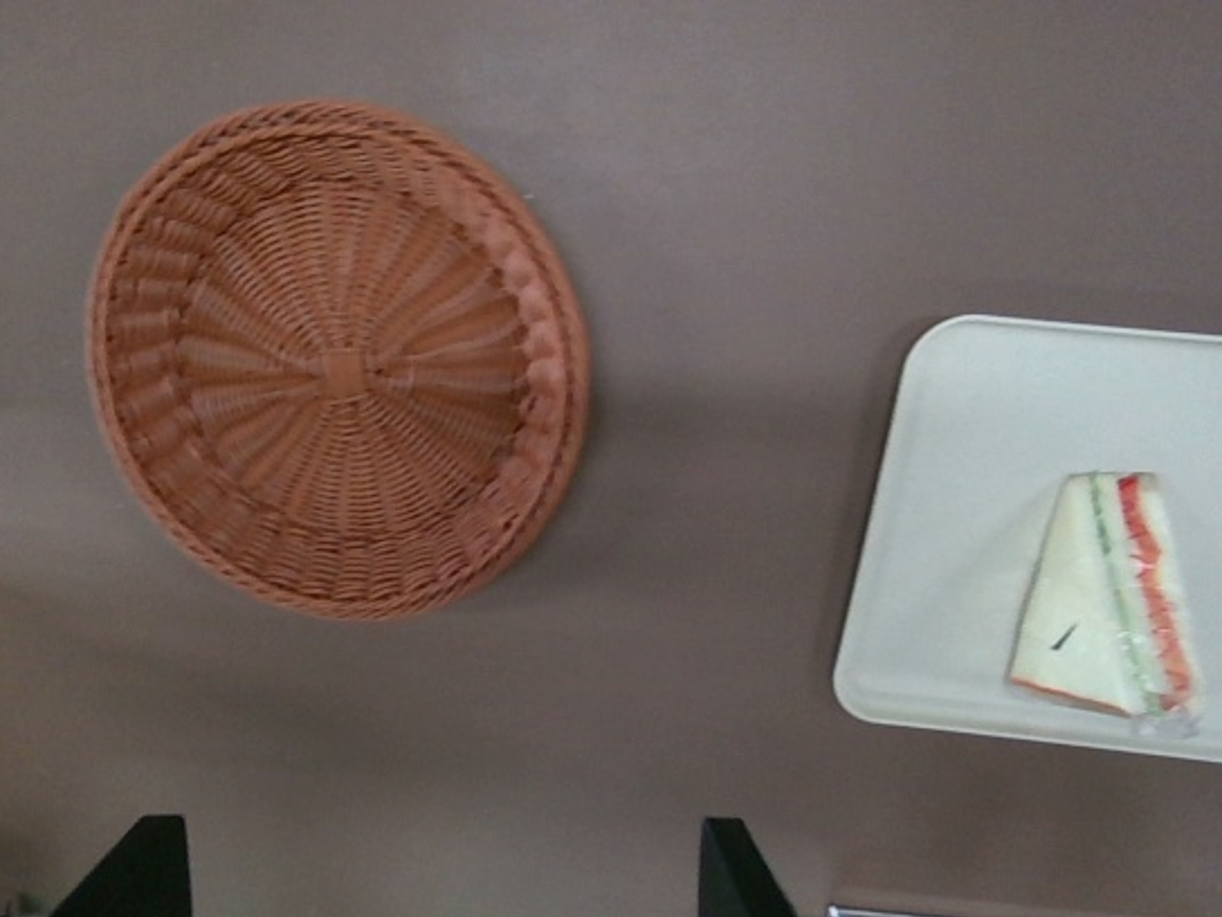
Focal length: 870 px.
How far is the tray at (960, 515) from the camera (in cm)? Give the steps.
Actual size: about 27.0 cm
Opposite edges: (1028, 741), (1063, 324)
Size in pixels = sqrt((1063 - 1028)^2 + (741 - 324)^2) = 418 px
Depth = focal length * actual size / size in pixels = 870 * 27.0 / 418 = 56.2 cm
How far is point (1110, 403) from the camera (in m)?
0.500
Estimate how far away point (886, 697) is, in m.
0.579
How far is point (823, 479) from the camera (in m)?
0.536
